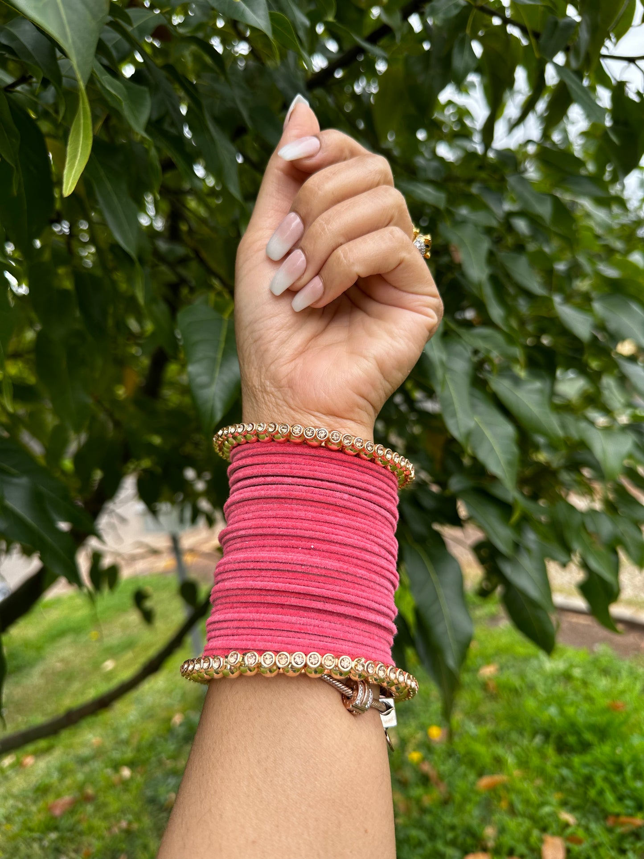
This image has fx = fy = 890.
point (x=312, y=629) or point (x=253, y=273) in front: Point (x=312, y=629)
viewer distance to the rhinestone-studded bangle near (x=301, y=666): 27.4 cm
lens-to-silver bracelet near (x=365, y=702) distance: 28.4 cm
camera depth of point (x=301, y=329): 33.3 cm
measured depth of point (x=356, y=168): 31.1 cm
point (x=253, y=273) / the silver bracelet near (x=365, y=702) distance: 16.0 cm
true distance point (x=312, y=629) to the rhinestone-studded bangle near (x=301, y=666): 1.3 cm
